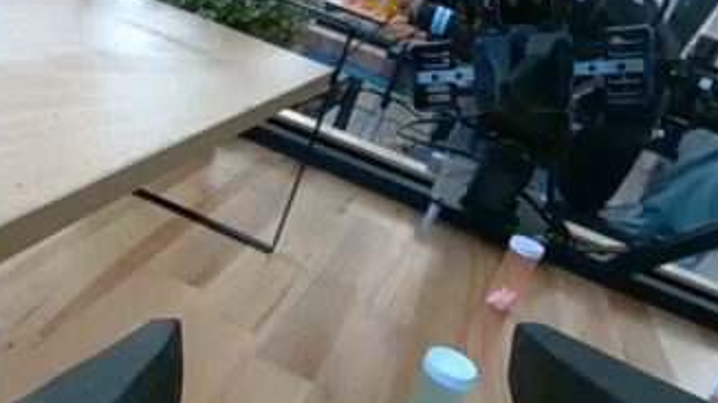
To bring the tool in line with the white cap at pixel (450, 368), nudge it right.
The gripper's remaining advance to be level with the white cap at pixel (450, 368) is 21.0 centimetres.
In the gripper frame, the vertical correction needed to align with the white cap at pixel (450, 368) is 12.7 centimetres down.
